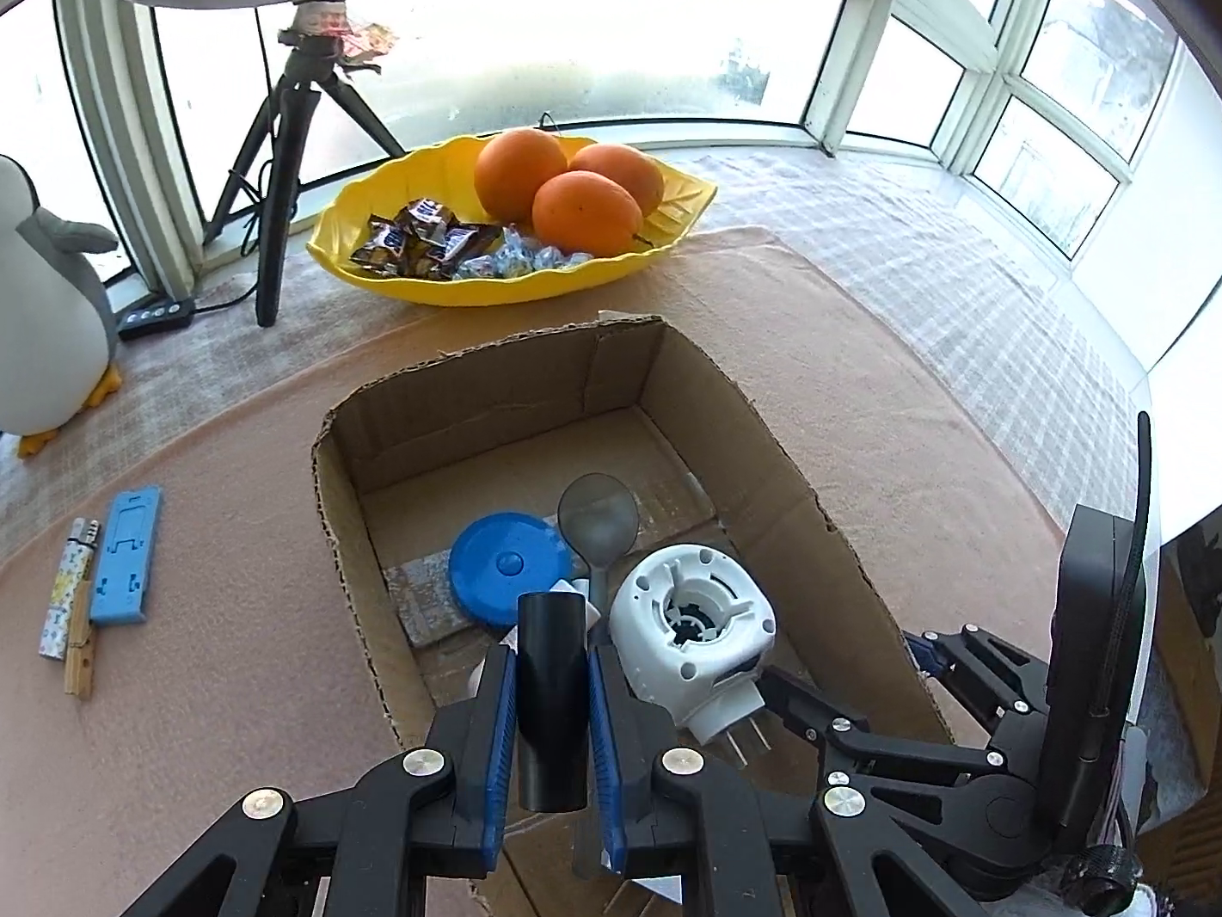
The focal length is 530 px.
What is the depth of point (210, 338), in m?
0.29
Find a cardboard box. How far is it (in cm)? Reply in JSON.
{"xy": [450, 439], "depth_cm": 23.8}
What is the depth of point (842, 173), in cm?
56.6
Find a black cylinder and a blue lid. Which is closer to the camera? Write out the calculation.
Black cylinder: pixel (550, 687), depth ≈ 11.6 cm
Blue lid: pixel (507, 555), depth ≈ 21.1 cm
Compare the depths: 11.6 < 21.1
Closer to the camera: black cylinder
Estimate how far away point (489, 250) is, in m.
0.33
